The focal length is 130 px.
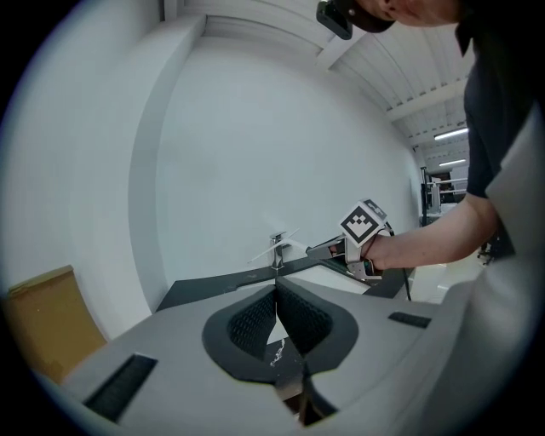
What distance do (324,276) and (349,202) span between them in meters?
0.57

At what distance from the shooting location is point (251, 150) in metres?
0.59

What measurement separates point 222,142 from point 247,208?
339 mm

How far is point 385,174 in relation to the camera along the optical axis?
1025 mm

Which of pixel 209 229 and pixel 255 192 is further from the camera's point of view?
pixel 255 192

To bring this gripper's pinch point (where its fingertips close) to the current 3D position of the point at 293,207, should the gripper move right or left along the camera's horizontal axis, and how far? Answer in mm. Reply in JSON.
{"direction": "right", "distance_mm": 97}

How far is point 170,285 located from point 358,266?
0.70 m

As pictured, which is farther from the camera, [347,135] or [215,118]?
[347,135]

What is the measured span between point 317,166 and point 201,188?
63.9 centimetres

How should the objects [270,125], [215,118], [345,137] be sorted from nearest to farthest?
[215,118] < [270,125] < [345,137]

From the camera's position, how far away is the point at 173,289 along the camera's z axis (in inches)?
15.86

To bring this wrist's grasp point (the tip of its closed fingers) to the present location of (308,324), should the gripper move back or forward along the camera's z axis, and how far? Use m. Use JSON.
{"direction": "back", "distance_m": 0.045}

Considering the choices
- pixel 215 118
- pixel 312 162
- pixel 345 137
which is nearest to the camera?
pixel 215 118

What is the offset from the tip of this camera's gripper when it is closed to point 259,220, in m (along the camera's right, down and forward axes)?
(-0.077, -0.037, 0.503)

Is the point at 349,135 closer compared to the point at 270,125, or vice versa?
the point at 270,125

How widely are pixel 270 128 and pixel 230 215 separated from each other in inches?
20.09

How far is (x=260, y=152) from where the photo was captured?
602mm

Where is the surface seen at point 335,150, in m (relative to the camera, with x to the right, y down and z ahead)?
(0.419, -0.459, 0.770)

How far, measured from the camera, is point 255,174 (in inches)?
23.65

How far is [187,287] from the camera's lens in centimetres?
43.3

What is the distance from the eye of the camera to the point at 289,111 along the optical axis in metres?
0.64

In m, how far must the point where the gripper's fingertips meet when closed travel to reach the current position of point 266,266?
0.55

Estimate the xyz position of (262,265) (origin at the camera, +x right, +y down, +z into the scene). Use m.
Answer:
(-0.054, 0.240, 0.621)

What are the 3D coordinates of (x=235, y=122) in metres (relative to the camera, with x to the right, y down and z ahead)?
(-0.193, -0.484, 0.550)

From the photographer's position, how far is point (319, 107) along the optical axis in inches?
28.28

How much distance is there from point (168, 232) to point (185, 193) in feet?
0.60

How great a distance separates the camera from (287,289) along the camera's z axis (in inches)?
3.37
